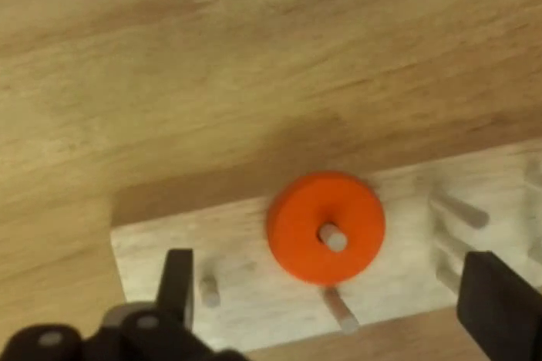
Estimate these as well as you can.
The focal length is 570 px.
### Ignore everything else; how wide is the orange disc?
approximately 1.5 in

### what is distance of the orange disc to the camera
approximately 7.1 in

